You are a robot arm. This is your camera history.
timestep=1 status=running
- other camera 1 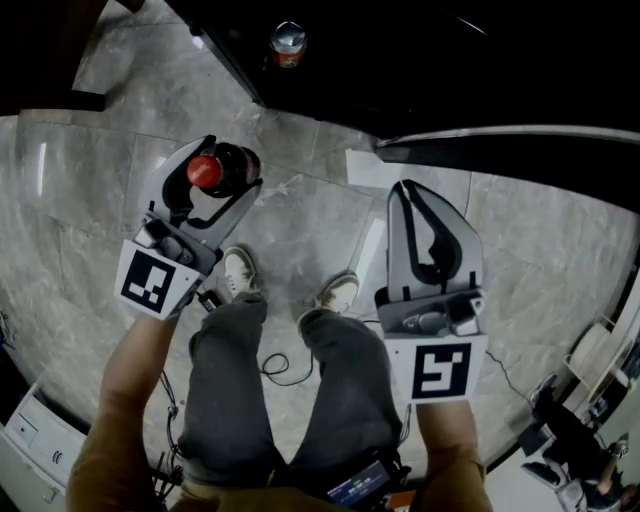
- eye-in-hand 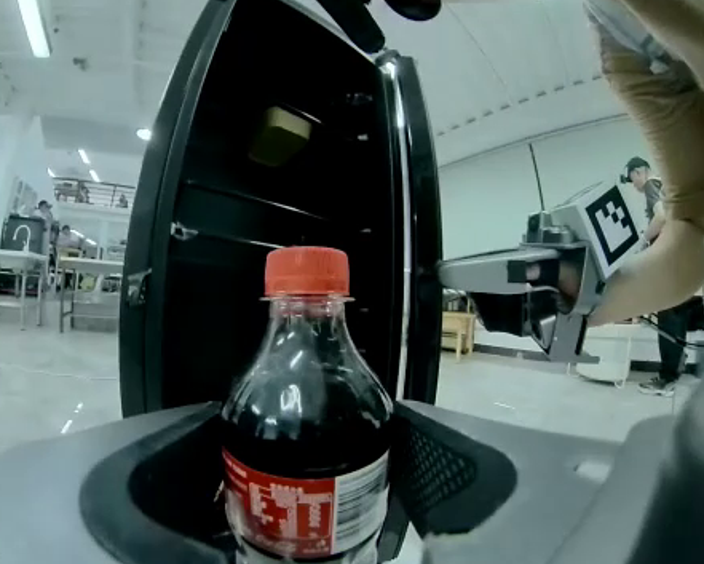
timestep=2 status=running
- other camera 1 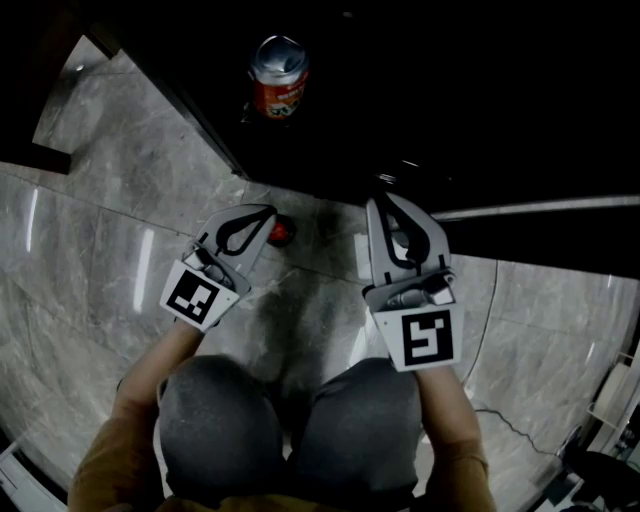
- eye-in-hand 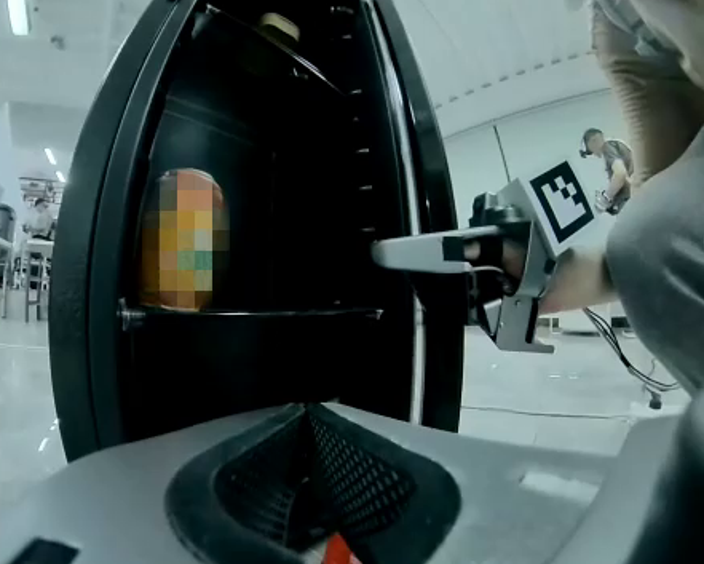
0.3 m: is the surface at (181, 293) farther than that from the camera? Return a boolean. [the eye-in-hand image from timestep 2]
False
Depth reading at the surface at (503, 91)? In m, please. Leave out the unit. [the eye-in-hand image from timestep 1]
2.27
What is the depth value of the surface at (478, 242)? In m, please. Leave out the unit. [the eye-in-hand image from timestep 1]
3.25
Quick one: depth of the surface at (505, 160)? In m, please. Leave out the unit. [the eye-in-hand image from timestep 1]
2.89
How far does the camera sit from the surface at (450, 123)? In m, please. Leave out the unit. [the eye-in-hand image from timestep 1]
2.99
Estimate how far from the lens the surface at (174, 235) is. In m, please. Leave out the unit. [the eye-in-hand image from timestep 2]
0.14
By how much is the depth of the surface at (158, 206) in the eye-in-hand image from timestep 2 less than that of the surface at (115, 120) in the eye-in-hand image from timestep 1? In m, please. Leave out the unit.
1.82
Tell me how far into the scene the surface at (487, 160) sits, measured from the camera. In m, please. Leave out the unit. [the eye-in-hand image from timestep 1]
3.06
